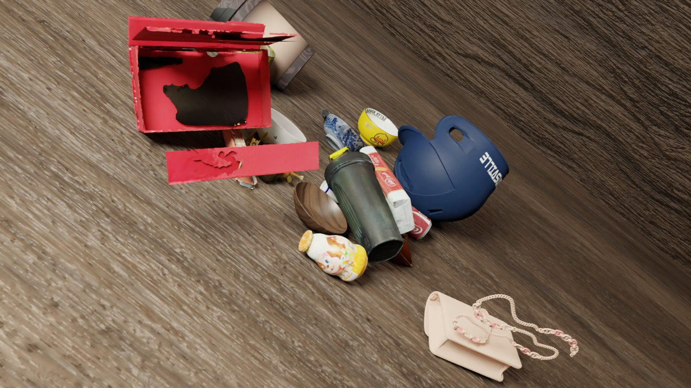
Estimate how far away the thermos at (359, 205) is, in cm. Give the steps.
Edges: (340, 155), (391, 259)
True size parallel to the image plane ≈ 20.7 cm
Size in the image = √((391 - 340)² + (259 - 155)²) = 116 px
Focal length ≈ 500 px
Distance = focal length · true size / size in the image = 500 · 20.7 / 116 = 89.2 cm
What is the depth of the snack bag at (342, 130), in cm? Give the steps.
Edges: (322, 111), (359, 149)
True size parallel to the image plane ≈ 13.2 cm
Size in the image = √((359 - 322)² + (149 - 111)²) = 53 px
Distance = focal length · true size / size in the image = 500 · 13.2 / 53 = 124.5 cm
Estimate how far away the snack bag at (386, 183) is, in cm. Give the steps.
Edges: (370, 145), (412, 229)
True size parallel to the image plane ≈ 18.4 cm
Size in the image = √((412 - 370)² + (229 - 145)²) = 94 px
Distance = focal length · true size / size in the image = 500 · 18.4 / 94 = 97.9 cm
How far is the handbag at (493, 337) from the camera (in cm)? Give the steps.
Edges: (429, 294), (574, 355)
True size parallel to the image plane ≈ 25.8 cm
Size in the image = √((574 - 429)² + (355 - 294)²) = 157 px
Distance = focal length · true size / size in the image = 500 · 25.8 / 157 = 82.2 cm
